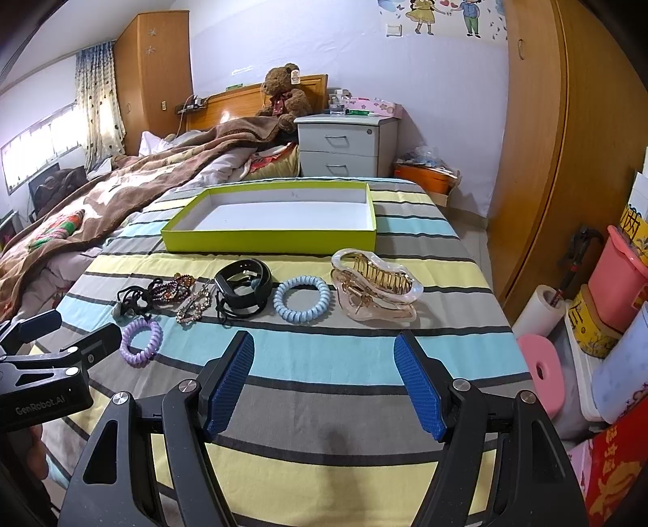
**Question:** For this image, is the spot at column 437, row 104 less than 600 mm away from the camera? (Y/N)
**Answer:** N

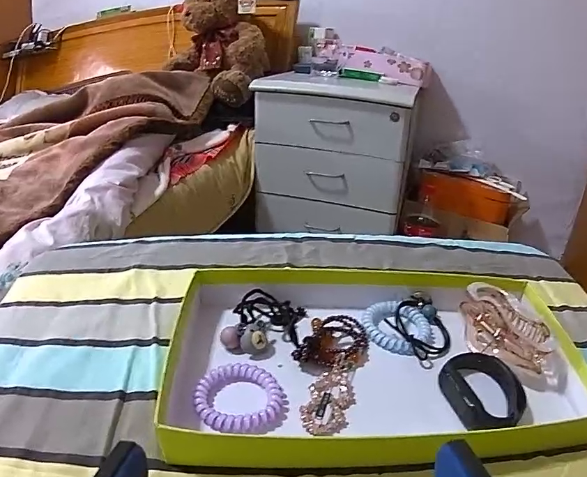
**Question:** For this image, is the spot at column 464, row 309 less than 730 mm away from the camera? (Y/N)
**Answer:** Y

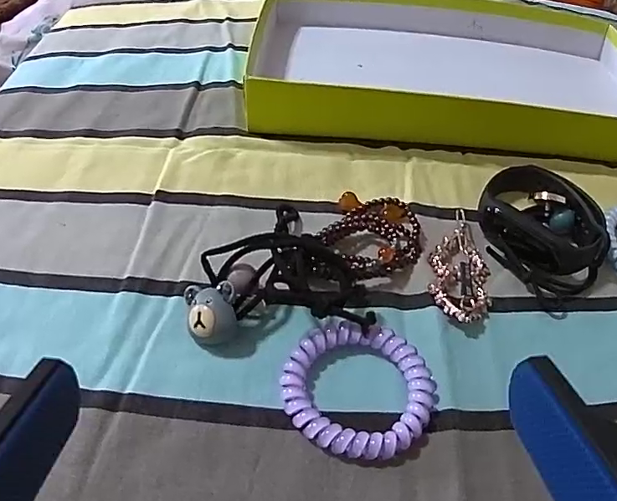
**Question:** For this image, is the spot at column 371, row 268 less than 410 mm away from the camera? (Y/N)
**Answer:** Y

